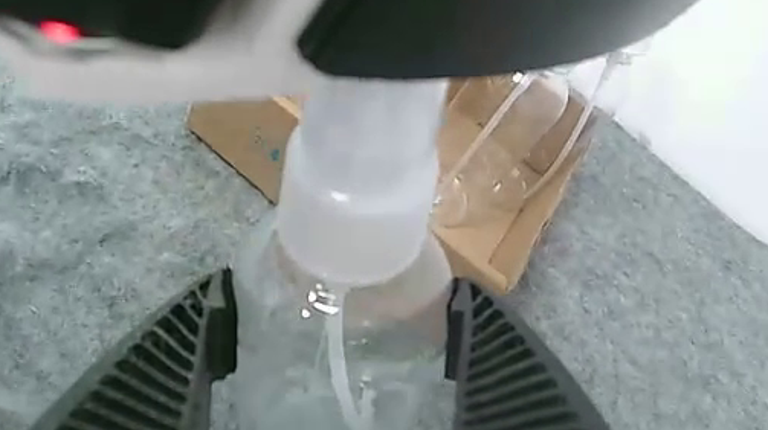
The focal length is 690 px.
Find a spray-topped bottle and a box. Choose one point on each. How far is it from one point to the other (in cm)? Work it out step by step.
Spray-topped bottle: pixel (342, 275), depth ≈ 11.2 cm
Box: pixel (248, 133), depth ≈ 29.5 cm
Difference across the image ≈ 5.1 cm
Depth difference = 29.5 − 11.2 = 18.3 cm
Distance = √(difference across the image² + depth difference²) = √(5.1² + 18.3²) = 19.0 cm
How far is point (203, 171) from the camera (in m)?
0.32
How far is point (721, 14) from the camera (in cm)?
42.6
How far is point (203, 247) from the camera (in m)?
0.29
